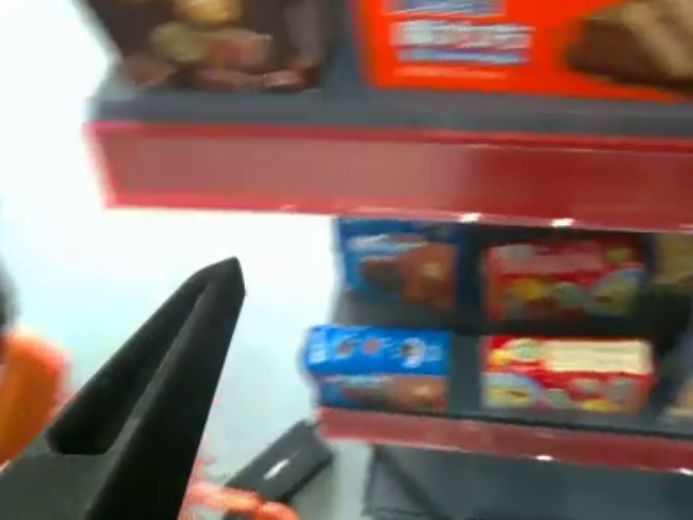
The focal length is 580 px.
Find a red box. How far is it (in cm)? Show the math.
Position in the image: (546, 373)
Edges: (483, 372), (653, 377)
Size in pixels = sqrt((653 - 483)^2 + (377 - 372)^2) = 170 px
Physical size ≈ 15.5 cm
Depth = focal length * physical size / size in pixels = 580 * 15.5 / 170 = 52.9 cm
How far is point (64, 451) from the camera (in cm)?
8.1
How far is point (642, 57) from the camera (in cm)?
21.5
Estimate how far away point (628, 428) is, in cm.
57.6
